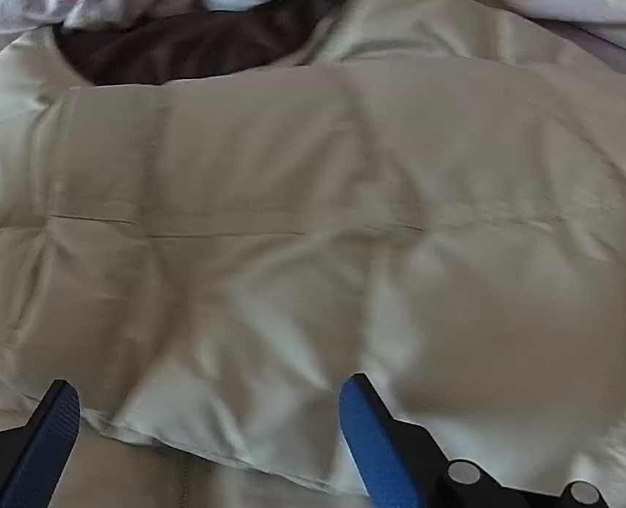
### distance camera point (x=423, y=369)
13.2 centimetres

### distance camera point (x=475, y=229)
15.1 centimetres

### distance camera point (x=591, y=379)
12.4 centimetres

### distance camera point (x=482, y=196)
15.6 centimetres

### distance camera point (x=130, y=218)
15.8 centimetres

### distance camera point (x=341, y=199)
16.0 centimetres

